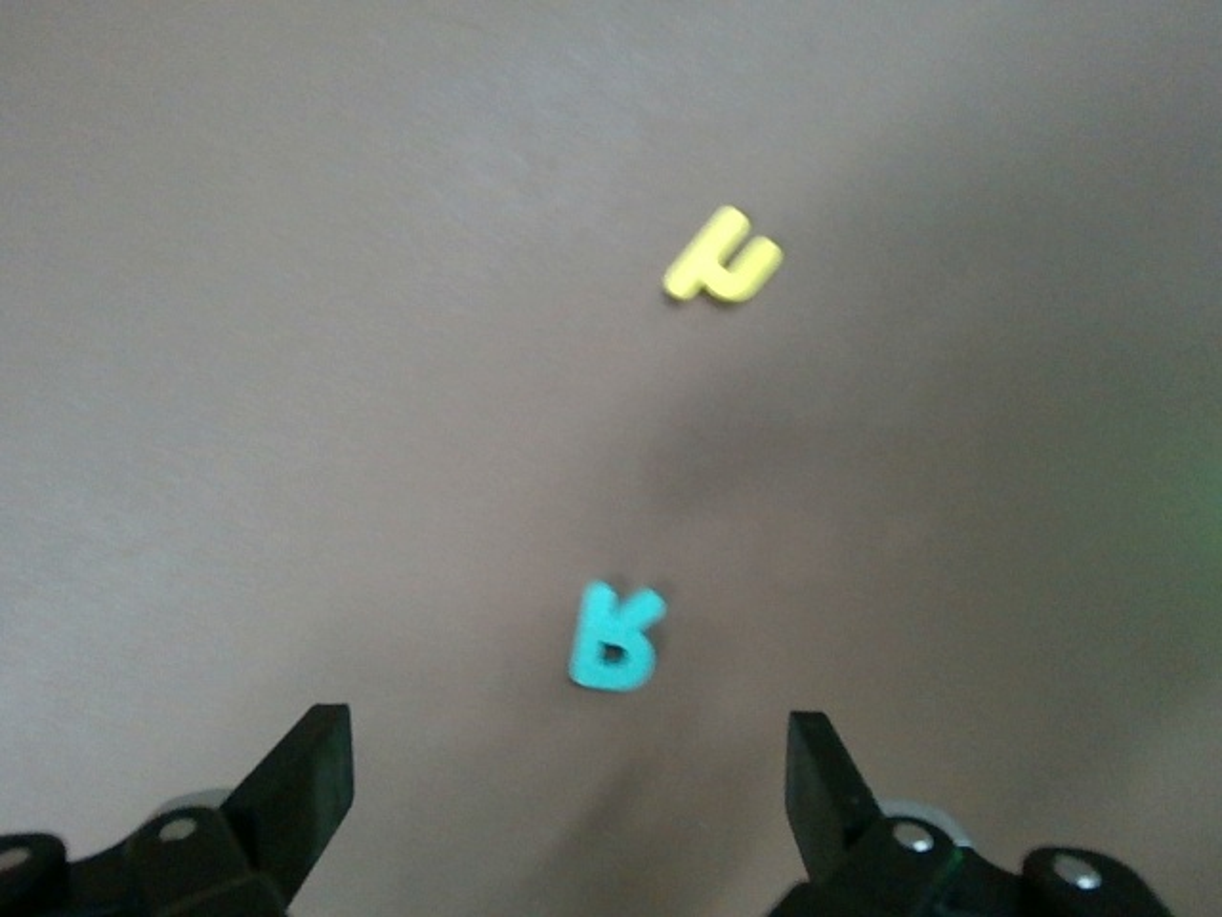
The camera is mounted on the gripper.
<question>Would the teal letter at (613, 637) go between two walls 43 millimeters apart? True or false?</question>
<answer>True.</answer>
